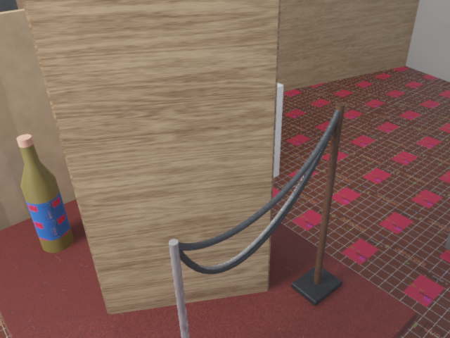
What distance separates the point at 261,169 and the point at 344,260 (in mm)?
1296

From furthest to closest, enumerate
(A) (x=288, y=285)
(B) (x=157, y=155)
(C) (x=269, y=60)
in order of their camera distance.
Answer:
1. (A) (x=288, y=285)
2. (B) (x=157, y=155)
3. (C) (x=269, y=60)

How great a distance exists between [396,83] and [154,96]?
3.544 m

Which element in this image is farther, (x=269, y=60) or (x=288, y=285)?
(x=288, y=285)

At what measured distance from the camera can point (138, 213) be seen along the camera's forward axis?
0.725 m

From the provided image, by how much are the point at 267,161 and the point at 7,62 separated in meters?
0.676

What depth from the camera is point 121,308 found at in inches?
33.23

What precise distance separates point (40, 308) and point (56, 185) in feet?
0.891

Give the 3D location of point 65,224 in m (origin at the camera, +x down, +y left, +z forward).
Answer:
(0.135, 0.390, 1.000)

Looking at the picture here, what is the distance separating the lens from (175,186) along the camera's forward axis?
0.708 metres

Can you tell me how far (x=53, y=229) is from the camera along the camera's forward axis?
0.974m

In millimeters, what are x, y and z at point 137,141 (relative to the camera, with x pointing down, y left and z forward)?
(-44, 140, 652)

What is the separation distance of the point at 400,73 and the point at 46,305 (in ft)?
12.623

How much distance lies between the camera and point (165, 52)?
1.922 feet

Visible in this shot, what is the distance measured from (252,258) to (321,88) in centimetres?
304.8

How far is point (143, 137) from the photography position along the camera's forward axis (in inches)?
25.60

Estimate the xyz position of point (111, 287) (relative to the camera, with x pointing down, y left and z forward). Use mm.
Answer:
(235, 225, 809)

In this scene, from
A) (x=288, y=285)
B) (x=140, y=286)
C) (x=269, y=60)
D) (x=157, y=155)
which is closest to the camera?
(x=269, y=60)

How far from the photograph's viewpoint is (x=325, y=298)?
86.4 cm

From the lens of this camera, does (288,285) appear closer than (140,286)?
No

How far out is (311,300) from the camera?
0.852m

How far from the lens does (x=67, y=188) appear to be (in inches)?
46.85
